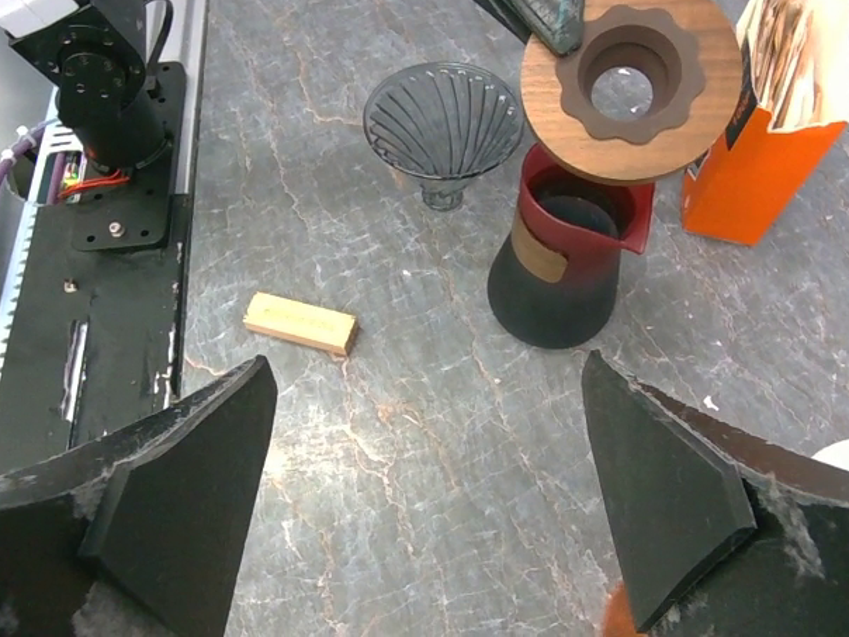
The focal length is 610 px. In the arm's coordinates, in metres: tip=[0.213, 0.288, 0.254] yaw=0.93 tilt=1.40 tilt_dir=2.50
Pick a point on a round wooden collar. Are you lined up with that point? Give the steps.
Round wooden collar: pixel (679, 47)
Going straight down, the gripper lands at: (424, 530)
Error right in the image ~ 0.114 m
Error up in the image ~ 0.178 m
Image right, in the arm's axes = (cos(yaw), sin(yaw)) = (cos(0.93), sin(0.93)) = (0.598, 0.802)
Image up, in the arm's axes = (-sin(yaw), cos(yaw)) = (-0.802, 0.598)
Move = error right * image right + error up * image up = 0.114 * (0.598, 0.802) + 0.178 * (-0.802, 0.598) = (-0.075, 0.198) m
New position = tip + move = (0.213, 0.288) + (-0.075, 0.198) = (0.138, 0.486) m
Distance to move = sqrt((-0.075)**2 + 0.198**2) = 0.212 m
Lined up (within 0.02 m)? 0.212 >= 0.02, so no
